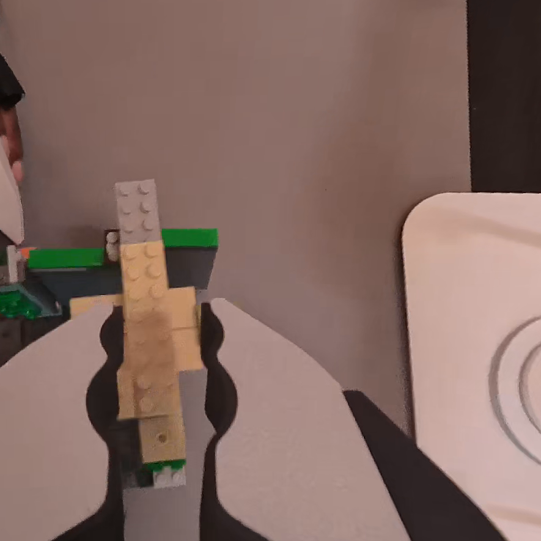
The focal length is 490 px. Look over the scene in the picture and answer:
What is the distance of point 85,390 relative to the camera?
86 millimetres

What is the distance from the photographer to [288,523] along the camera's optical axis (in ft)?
0.22

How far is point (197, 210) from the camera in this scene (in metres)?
0.29

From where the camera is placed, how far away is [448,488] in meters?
0.08

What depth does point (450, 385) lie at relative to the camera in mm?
285

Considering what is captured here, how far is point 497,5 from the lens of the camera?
1.225 feet

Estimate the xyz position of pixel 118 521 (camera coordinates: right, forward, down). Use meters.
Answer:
(-0.023, 0.067, 0.038)

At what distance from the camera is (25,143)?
28.6cm

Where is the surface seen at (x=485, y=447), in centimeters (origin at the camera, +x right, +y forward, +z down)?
(10.6, 27.7, 9.5)

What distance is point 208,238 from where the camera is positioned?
21.2 centimetres

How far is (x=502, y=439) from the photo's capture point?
0.28 m

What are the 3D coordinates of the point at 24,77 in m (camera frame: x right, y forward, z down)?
(-0.156, 0.299, -0.119)
